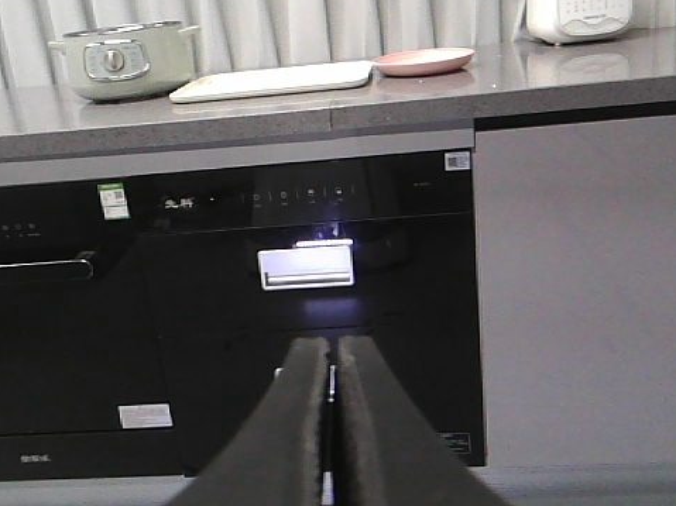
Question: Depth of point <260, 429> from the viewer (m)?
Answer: Somewhere near 0.1 m.

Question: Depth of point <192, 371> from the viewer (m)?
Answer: Somewhere near 1.3 m.

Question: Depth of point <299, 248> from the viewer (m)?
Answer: Somewhere near 1.2 m.

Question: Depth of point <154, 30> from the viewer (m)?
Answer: Somewhere near 1.3 m.

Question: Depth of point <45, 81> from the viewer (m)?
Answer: Somewhere near 1.8 m.

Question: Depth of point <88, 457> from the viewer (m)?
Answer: Somewhere near 1.4 m.

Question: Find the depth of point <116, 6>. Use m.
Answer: The depth is 1.7 m.

